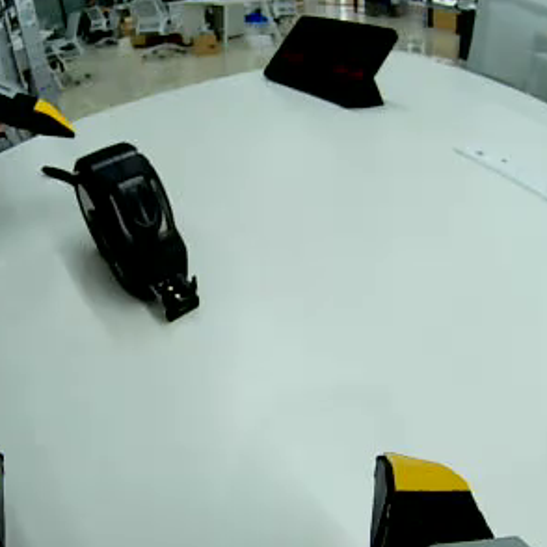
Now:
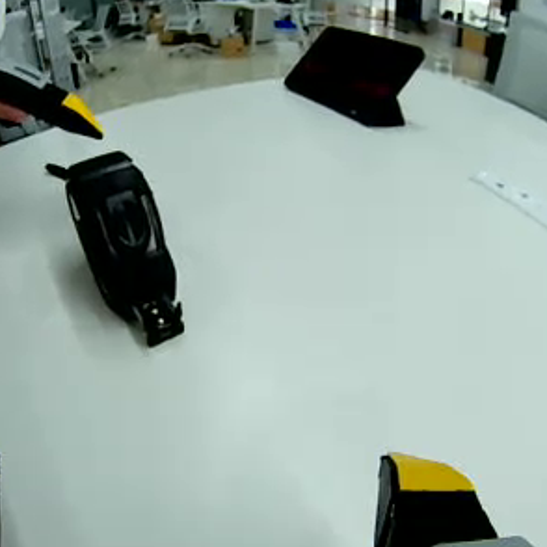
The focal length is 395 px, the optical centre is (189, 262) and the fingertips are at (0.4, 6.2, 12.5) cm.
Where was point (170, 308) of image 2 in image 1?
[185, 283]
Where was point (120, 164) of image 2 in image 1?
[127, 153]
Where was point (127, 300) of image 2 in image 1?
[143, 280]
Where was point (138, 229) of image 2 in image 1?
[150, 211]
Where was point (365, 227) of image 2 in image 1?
[357, 201]
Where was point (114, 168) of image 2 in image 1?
[122, 157]
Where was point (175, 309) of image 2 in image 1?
[190, 284]
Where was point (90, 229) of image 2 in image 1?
[103, 216]
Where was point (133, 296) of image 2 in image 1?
[148, 277]
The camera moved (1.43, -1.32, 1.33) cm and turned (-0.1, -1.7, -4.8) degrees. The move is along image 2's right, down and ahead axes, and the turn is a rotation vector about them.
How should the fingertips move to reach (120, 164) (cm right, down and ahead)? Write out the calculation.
In image 1: (127, 153)
Lens distortion: small
With the camera's turn undone = (127, 153) rotated by (0.1, 1.7, 4.8) degrees = (148, 148)
Parallax in x = 148 - 120 = 28 px
Pixels from centre = 148 - 189 = -41 px
Depth = (focal length * move right - pixels from centre * move ahead) / parallax = (395 * 1.43 - (-41) * 1.33) / 28 = (564.85 - (-54.53)) / 28 = 619.38 / 28 = 22.1 cm
Right of the camera ~ -4.0 cm
Down from the camera ~ -5.7 cm
From the fingertips = (right, down, depth) - fingertips = (-4.0, -5.7, 22.1) - (0.4, 6.2, 12.5) = (-4.4, -11.9, 9.6) cm
Between the fingers? no
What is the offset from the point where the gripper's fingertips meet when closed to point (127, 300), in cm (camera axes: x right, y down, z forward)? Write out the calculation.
In image 1: (143, 280)
Lens distortion: small
With the camera's turn undone = (143, 280) rotated by (0.1, 1.7, 4.8) degrees = (154, 276)
Parallax in x = 154 - 127 = 27 px
Pixels from centre = 154 - 189 = -35 px
Depth = (focal length * move right - pixels from centre * move ahead) / parallax = (395 * 1.43 - (-35) * 1.33) / 27 = (564.85 - (-46.55)) / 27 = 611.4 / 27 = 22.6 cm
Right of the camera = (x - centre x) * depth / focal length = (127 - 189) * 22.6 / 395 = -3.5 cm
Down from the camera = (y - centre y) * depth / focal length = (300 - 262) * 22.6 / 395 = 2.2 cm
From the fingertips = (right, down, depth) - fingertips = (-3.5, 2.2, 22.6) - (0.4, 6.2, 12.5) = (-3.9, -4.0, 10.1) cm
Between the fingers? no
